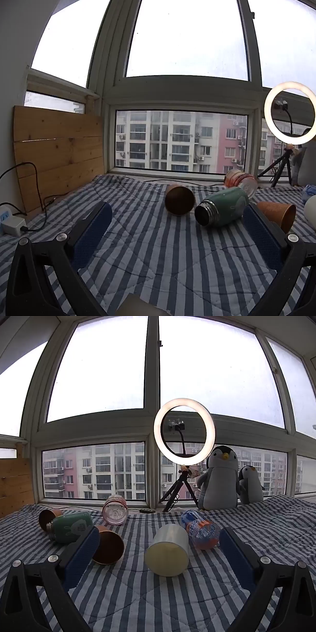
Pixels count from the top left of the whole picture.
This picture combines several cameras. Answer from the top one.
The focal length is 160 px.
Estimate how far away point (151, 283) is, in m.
0.16
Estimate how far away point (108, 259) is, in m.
0.19
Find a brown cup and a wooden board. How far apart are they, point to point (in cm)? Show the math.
Brown cup: pixel (179, 200), depth: about 37.5 cm
Wooden board: pixel (58, 150), depth: about 40.8 cm
Gap in the image plane: about 40.5 cm
Depth gap = 40.8 - 37.5 = 3.3 cm
Distance = sqrt(gap in the image plane^2 + depth gap^2) = sqrt(40.5^2 + 3.3^2) = 40.6 cm
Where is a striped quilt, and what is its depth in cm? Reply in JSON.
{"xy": [151, 251], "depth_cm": 23.0}
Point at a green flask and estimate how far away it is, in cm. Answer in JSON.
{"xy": [220, 206], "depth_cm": 30.1}
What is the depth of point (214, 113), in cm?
70.8
